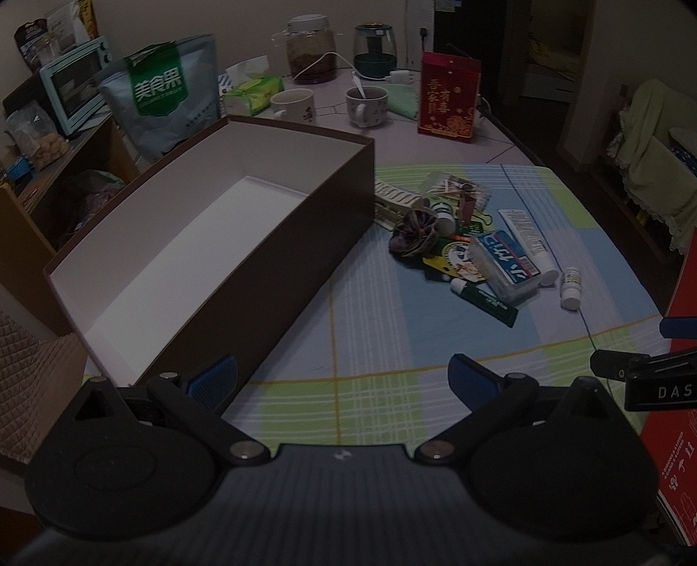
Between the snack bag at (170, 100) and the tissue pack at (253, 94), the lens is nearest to the snack bag.
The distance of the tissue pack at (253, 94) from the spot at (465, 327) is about 693mm.
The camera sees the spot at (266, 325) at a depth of 293mm.
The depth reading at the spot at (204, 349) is 225mm.
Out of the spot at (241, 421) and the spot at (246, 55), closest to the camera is the spot at (241, 421).
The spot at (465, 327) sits 320mm from the camera.
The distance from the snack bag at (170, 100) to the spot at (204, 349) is 366mm.
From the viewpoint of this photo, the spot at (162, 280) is 386mm away.
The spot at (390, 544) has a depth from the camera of 37mm.
